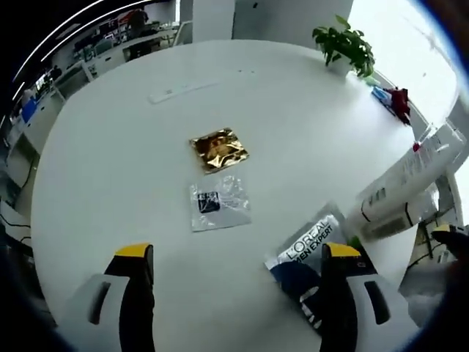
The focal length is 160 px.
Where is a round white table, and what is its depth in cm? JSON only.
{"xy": [110, 147], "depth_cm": 19.3}
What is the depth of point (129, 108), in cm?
24.6
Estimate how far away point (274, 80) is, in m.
0.343
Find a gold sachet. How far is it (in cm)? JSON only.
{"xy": [218, 149], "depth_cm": 20.3}
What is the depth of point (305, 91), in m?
0.332
